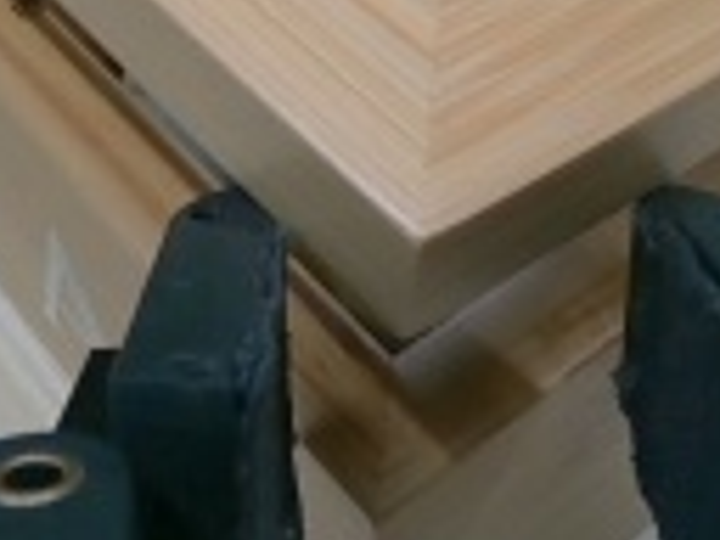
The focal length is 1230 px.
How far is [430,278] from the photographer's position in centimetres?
8.5

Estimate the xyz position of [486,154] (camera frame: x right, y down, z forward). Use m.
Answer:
(0.009, -0.008, 0.086)

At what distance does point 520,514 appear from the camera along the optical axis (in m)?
0.12

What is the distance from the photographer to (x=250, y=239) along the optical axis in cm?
8.8

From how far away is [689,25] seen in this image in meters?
0.10

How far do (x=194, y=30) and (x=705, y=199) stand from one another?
41 millimetres

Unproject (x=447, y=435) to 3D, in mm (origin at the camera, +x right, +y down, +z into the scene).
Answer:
(7, 13, 95)

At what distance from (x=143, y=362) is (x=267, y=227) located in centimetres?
2.2

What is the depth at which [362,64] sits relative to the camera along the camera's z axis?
0.09 m

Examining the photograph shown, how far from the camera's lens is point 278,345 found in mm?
80

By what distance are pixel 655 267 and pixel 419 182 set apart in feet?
0.06

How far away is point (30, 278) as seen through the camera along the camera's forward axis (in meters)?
0.19

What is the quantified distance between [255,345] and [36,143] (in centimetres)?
6.8

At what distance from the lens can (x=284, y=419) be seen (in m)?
0.08

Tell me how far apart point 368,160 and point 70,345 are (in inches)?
4.48

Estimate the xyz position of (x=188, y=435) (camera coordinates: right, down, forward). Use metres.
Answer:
(-0.010, 0.009, 0.071)

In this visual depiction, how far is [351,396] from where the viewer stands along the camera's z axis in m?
0.10
